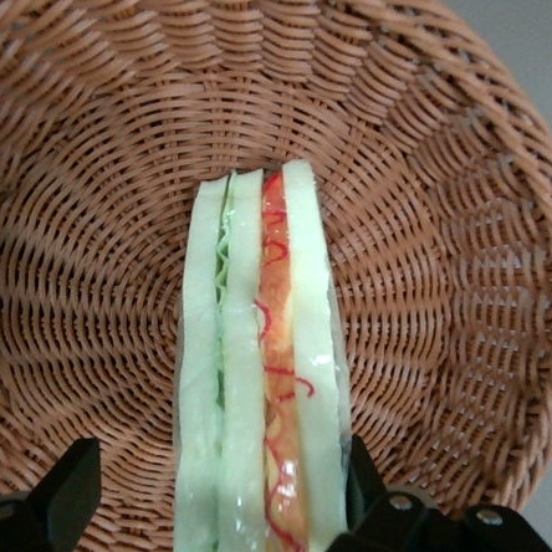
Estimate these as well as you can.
(1) The wrap @ x=218, y=496: how far above or below the gripper axis, as the wrist camera sees it?
Solution: 1.6cm down.
(2) How far sideways must you move the gripper to be aligned with the sandwich @ x=259, y=367?
Solution: 0.4cm to the right.
(3) up or down in the cam view to aim at the sandwich @ x=259, y=367
Solution: Up.
(4) Tell me the sideways distance I'd have to cover to line up with the wrap @ x=218, y=496.
Solution: 0.8cm to the left.
